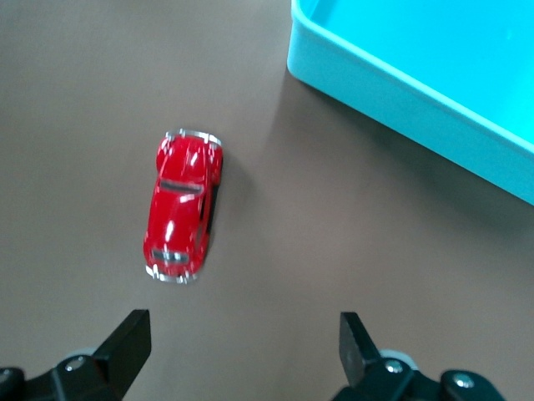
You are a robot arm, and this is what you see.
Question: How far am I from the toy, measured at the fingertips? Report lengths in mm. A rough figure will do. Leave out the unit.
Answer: 92

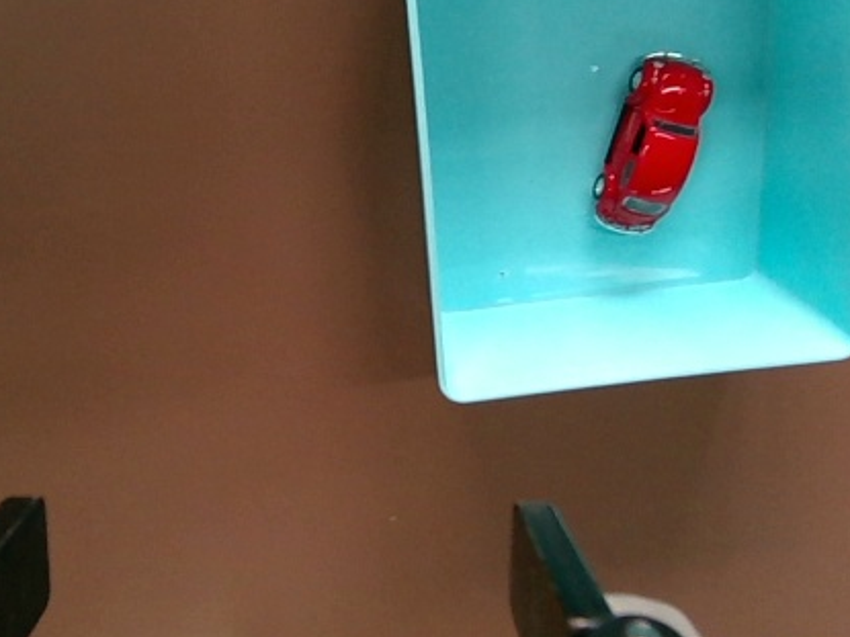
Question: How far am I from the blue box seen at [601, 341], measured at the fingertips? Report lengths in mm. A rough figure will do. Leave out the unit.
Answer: 358

